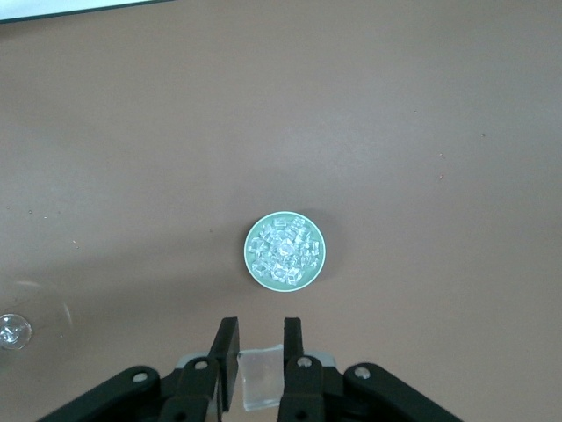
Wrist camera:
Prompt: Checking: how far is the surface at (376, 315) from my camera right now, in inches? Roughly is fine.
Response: approx. 24 inches

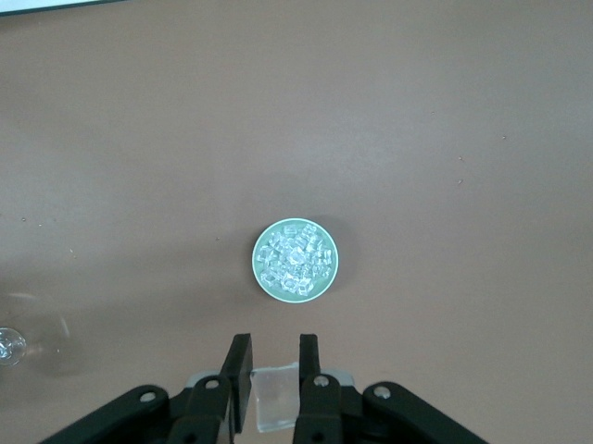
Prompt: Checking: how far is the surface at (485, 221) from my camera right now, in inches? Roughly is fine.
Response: approx. 24 inches

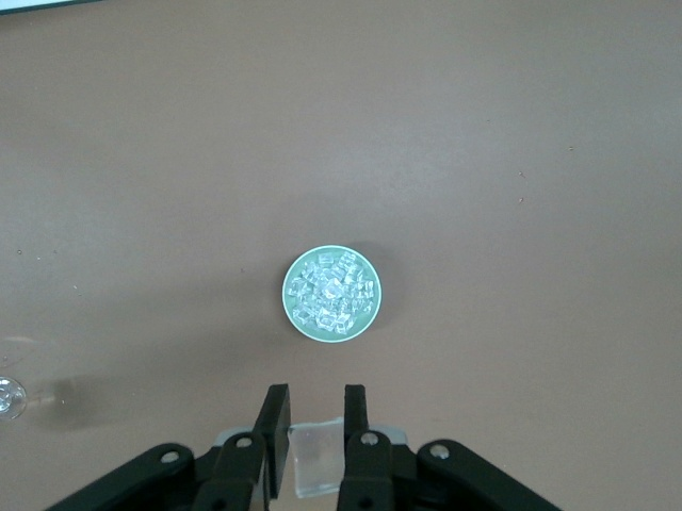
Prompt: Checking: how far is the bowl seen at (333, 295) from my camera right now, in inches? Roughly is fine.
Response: approx. 23 inches

